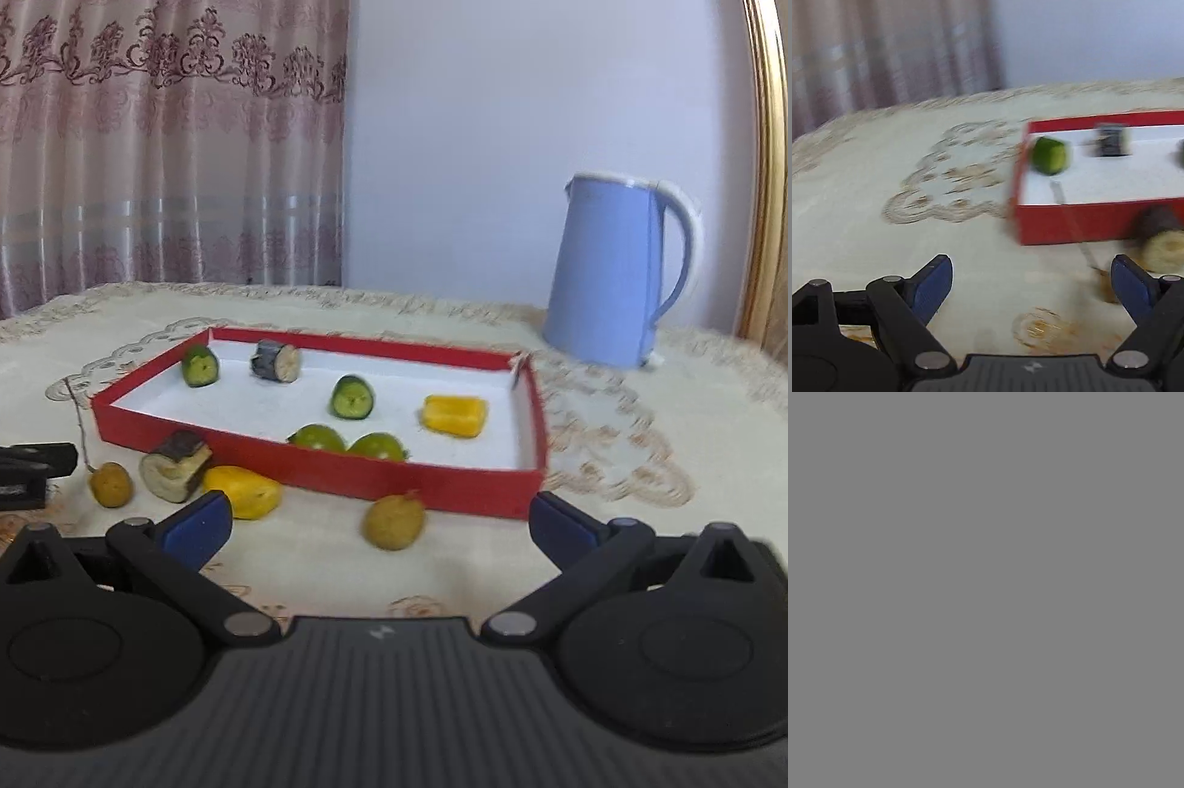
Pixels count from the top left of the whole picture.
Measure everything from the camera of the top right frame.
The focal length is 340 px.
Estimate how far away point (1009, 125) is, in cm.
49.9
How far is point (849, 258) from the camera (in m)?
0.244
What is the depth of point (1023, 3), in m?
1.263
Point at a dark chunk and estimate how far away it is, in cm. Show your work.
Location: (1110, 141)
Edge pixels: (1112, 123), (1112, 156)
Size in the image = 156 - 123 = 33 px
Real size ≈ 3.5 cm
Depth = focal length * real size / size in the image = 340 * 3.5 / 33 = 36.1 cm
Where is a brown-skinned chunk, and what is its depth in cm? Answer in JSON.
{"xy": [1164, 241], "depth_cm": 19.3}
